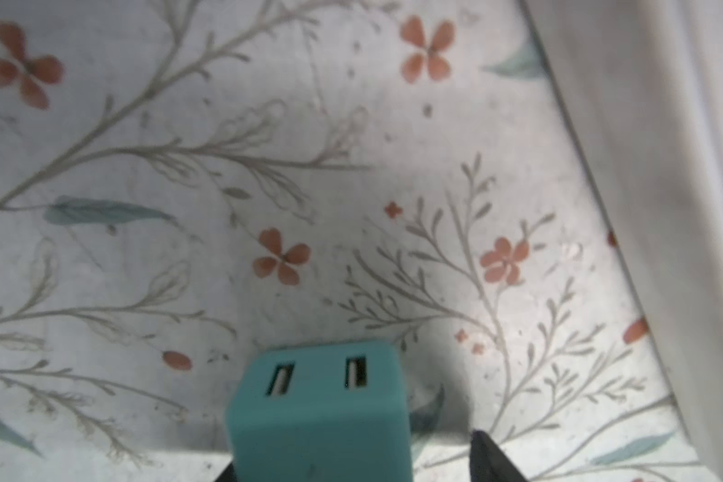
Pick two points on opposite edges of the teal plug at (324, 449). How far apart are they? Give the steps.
Real span ~ 3.9 cm
Opposite edges: (233, 457), (409, 443)
Span in the image = sqrt((409 - 233)**2 + (457 - 443)**2) = 177 px
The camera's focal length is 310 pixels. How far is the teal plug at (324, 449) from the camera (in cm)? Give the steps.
Depth = focal length * real span / span in the image = 310 * 3.9 / 177 = 6.8 cm
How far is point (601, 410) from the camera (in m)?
0.098
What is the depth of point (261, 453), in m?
0.067
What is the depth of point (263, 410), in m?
0.067
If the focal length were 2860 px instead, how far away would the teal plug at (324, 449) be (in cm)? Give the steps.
Depth = focal length * real span / span in the image = 2860 * 3.9 / 177 = 63.0 cm
